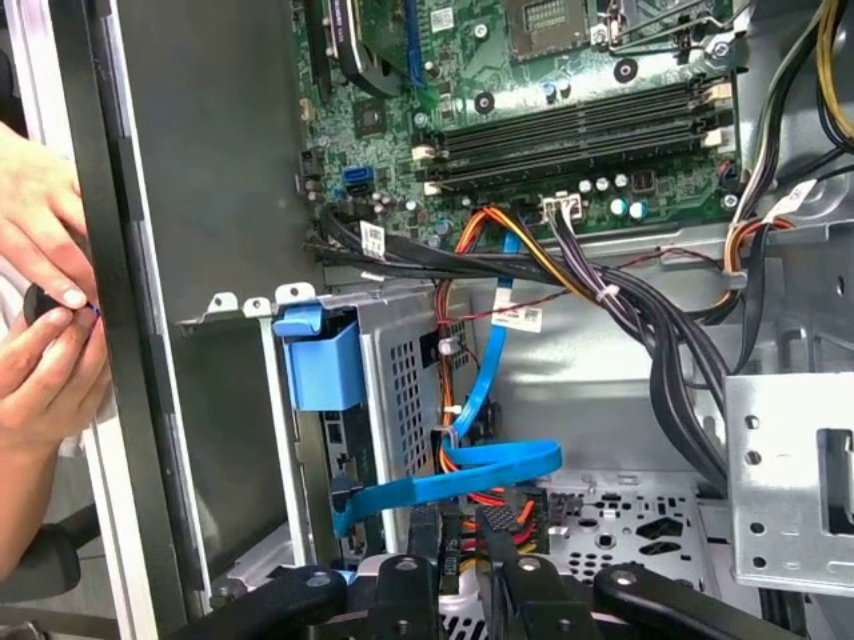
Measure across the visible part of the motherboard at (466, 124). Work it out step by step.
Real span ≈ 24.5 cm
Opposite edges: (302, 124), (734, 124)
Span in pixels = 734 − 302 = 432 px
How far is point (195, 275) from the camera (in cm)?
22.8
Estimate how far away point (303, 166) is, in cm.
33.4
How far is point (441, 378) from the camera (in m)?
0.265
